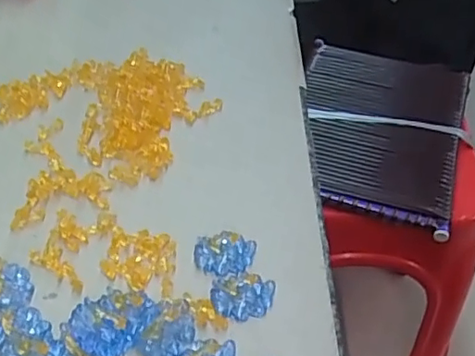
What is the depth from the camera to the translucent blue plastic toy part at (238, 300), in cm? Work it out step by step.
Opposite edges: (210, 295), (274, 295)
Physical span parallel to the image plane ~ 3.9 cm
Apparent span = 274 - 210 = 64 px
Focal length ~ 590 px
Distance from the camera = focal length * physical span / apparent span = 590 * 3.9 / 64 = 36.0 cm
